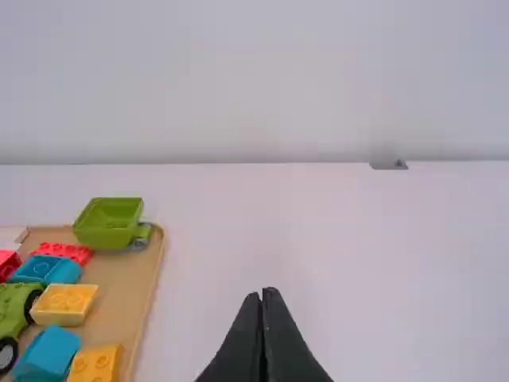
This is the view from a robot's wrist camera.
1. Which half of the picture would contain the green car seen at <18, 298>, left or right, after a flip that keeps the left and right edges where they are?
Left
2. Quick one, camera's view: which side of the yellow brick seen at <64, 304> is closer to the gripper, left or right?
Right
